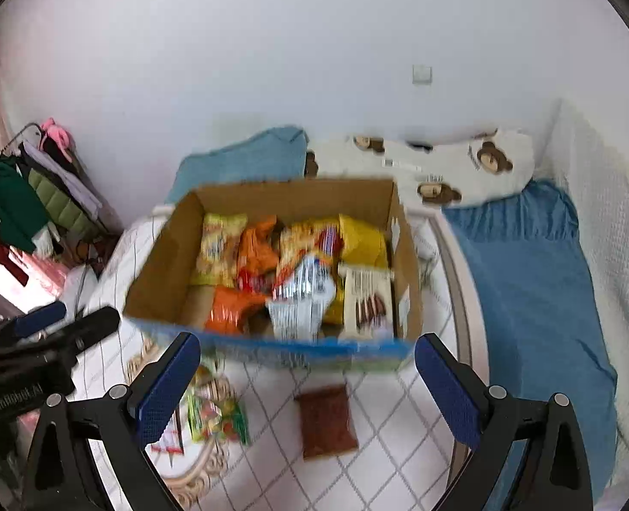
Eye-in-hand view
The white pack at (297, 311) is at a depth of 0.29 metres.
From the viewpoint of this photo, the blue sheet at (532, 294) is 0.60 metres away.
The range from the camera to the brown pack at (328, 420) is 0.26 metres.
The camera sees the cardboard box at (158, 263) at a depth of 0.32 metres.
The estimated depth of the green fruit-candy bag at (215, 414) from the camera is 0.28 metres.
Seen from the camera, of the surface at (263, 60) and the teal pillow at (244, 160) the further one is the teal pillow at (244, 160).
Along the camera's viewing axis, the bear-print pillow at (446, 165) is 0.88 metres out.
